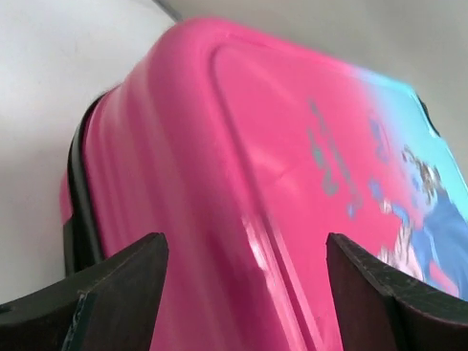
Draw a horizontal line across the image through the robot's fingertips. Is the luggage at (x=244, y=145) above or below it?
above
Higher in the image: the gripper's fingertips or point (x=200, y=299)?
the gripper's fingertips
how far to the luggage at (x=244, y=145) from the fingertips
57 mm
